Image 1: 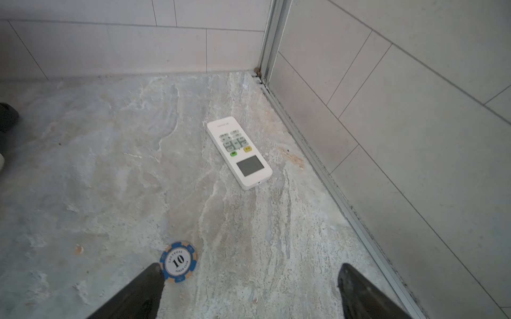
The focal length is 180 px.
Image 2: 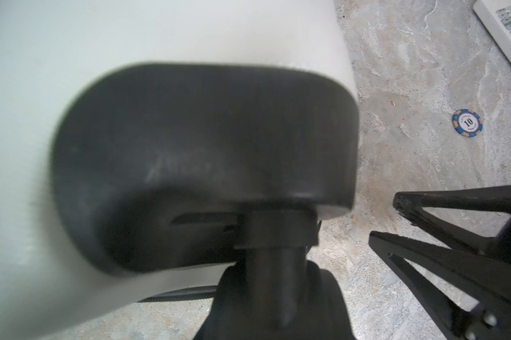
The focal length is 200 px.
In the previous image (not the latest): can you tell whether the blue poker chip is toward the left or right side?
Left.

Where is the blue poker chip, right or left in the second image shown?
Right.

